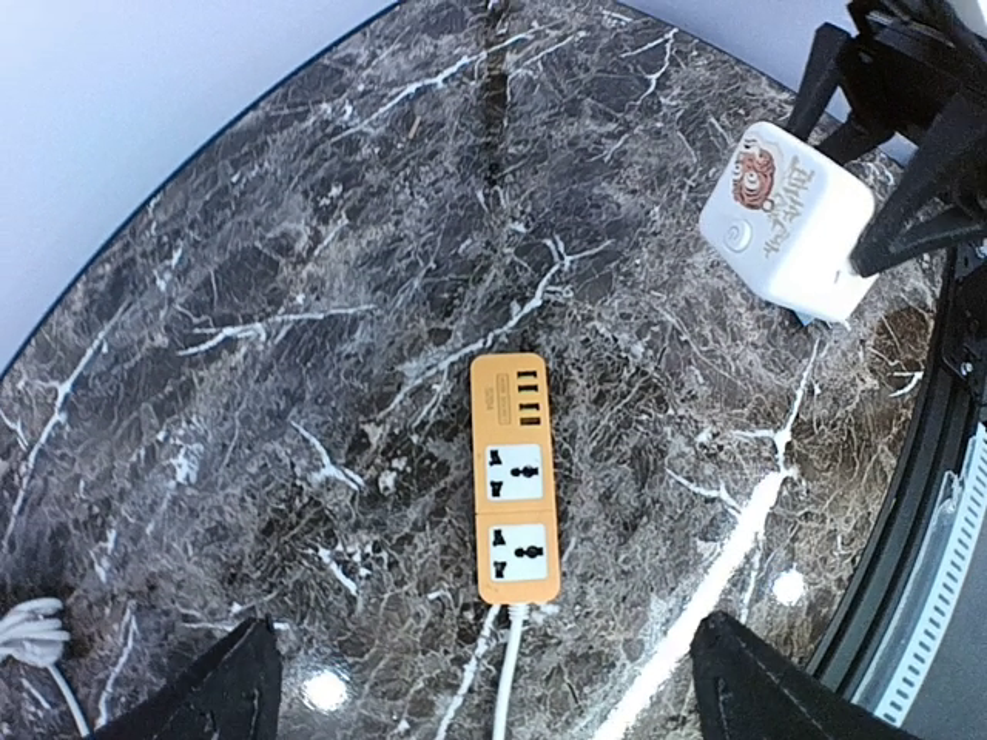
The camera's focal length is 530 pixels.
Suppose the plug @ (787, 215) stays put and the gripper edges left from the camera's view. Does the gap between them shrink?
Answer: No
If the robot kept only the right half of the image, would the plug still be visible?
Answer: Yes
